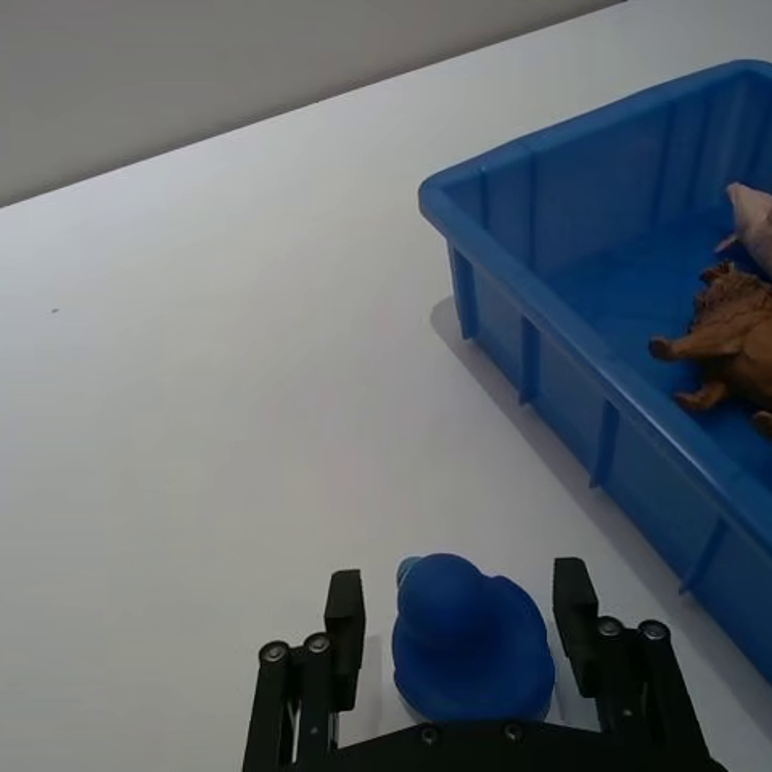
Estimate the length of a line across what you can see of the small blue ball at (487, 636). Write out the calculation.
True size ~ 4.3 cm
Edges: (393, 638), (547, 635)
Size in the image = sqrt((547 - 393)**2 + (638 - 635)**2) = 154 px
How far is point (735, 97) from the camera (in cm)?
28.6
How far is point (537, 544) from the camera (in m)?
0.218
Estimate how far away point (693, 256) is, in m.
0.302
